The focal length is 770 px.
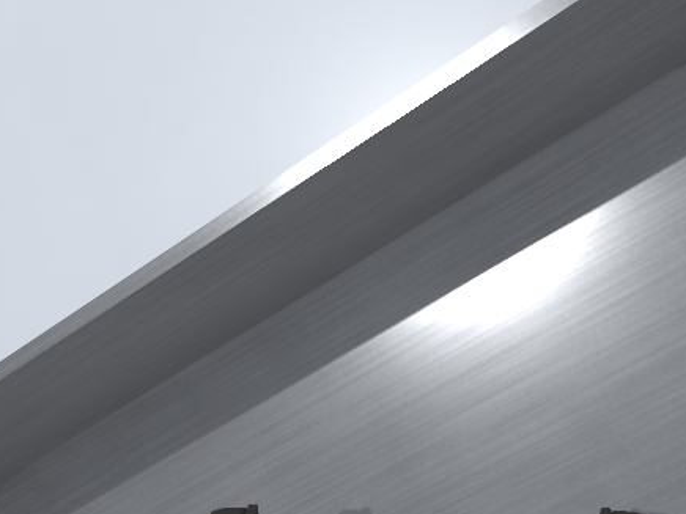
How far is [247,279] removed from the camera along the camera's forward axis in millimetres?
156

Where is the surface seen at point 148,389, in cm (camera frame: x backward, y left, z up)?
(-20.6, 5.2, -3.5)

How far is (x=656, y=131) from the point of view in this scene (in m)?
0.168

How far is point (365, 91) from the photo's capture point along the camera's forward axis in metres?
0.196

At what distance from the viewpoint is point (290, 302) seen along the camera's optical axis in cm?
19.4

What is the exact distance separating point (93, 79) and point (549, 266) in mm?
139

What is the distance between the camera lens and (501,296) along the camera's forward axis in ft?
0.583

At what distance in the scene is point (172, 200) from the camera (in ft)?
0.700

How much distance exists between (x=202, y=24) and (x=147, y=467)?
121 mm

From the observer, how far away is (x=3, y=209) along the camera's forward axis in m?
0.233

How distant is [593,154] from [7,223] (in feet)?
0.548

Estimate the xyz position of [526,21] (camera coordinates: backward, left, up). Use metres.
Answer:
(-0.110, -0.026, 0.034)

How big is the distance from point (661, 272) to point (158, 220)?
0.131 meters

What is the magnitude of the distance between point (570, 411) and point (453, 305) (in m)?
0.036

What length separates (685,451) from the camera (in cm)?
16.2

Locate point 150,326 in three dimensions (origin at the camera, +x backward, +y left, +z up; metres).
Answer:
(-0.153, 0.038, -0.014)

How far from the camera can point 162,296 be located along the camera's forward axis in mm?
140
